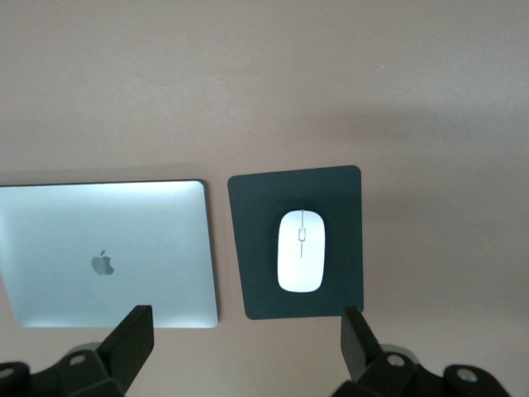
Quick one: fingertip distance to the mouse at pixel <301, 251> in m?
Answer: 0.234m
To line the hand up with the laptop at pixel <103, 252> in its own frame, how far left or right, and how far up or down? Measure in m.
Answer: 0.209m to the left / 0.029m down
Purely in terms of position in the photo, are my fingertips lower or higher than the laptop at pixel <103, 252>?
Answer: lower
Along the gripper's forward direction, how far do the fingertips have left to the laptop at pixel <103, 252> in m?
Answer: 0.261m
